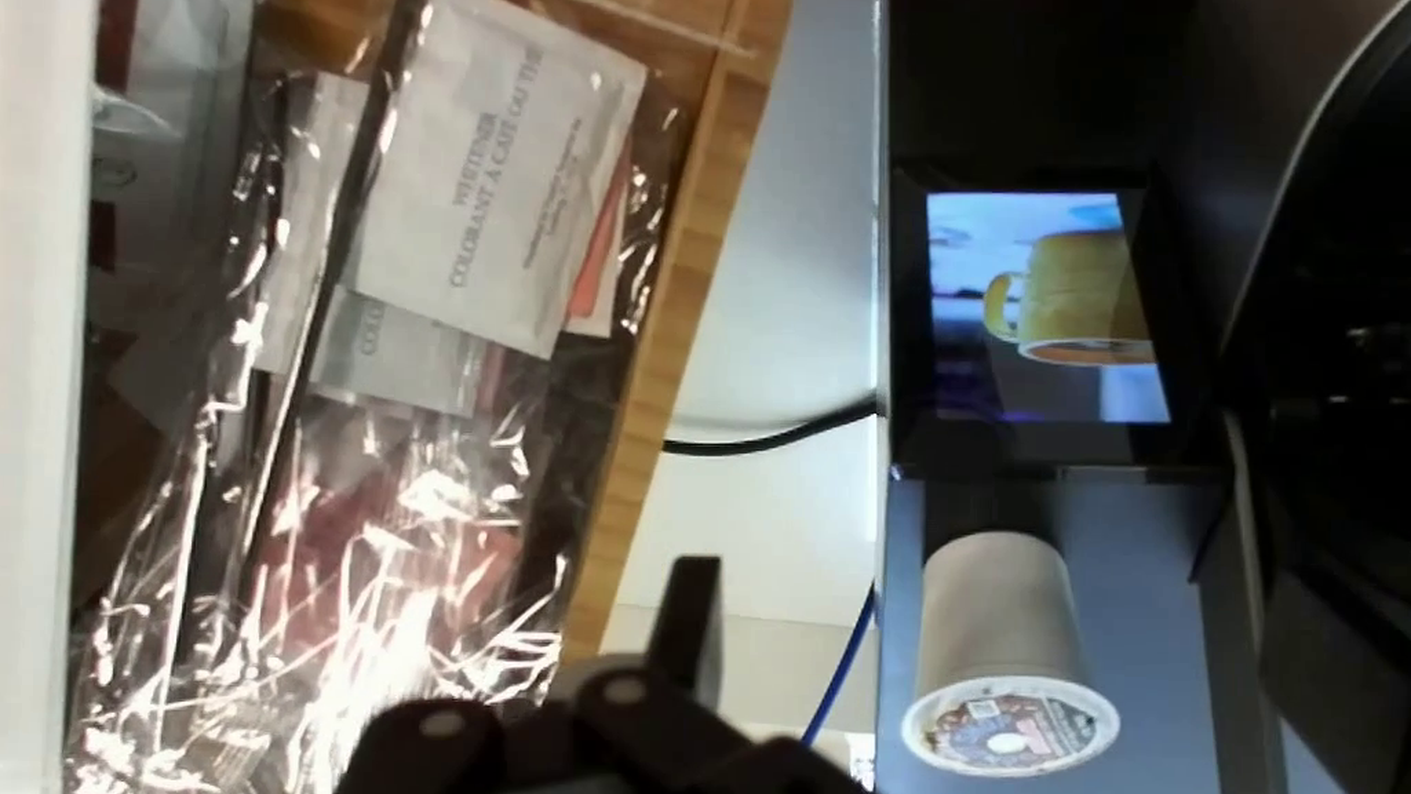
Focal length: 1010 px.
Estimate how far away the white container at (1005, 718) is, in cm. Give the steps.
Actual span: about 6.0 cm
Edges: (1010, 532), (1010, 776)
Span in pixels = 776 - 532 = 244 px
Distance = focal length * actual span / span in pixels = 1010 * 6.0 / 244 = 24.8 cm
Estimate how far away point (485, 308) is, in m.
0.206
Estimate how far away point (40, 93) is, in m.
0.176
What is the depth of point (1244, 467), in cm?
23.7
